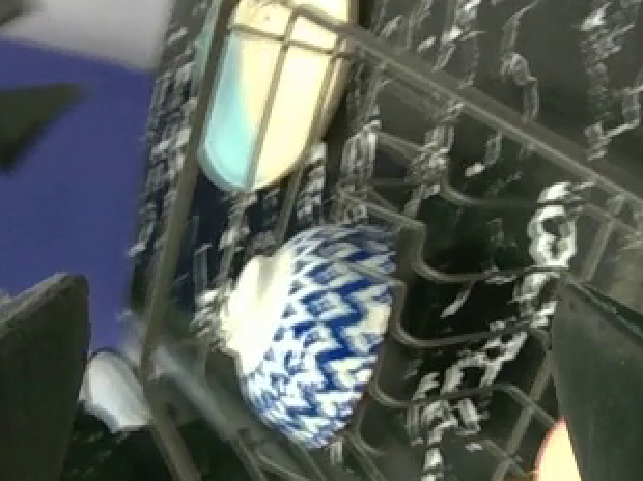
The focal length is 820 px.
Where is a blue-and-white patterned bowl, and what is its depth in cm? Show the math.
Pixel: (305, 318)
Endpoints: (278, 429), (329, 226)
Size in pixels = sqrt((329 - 278)**2 + (429 - 226)**2) = 209 px
True size ~ 10.0 cm
Distance = focal length * true size / size in pixels = 820 * 10.0 / 209 = 39.2 cm
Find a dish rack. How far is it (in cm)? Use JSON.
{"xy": [459, 409], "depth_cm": 41.7}
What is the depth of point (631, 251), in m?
0.346
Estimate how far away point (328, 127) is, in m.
0.550
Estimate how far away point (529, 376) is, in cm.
38.2
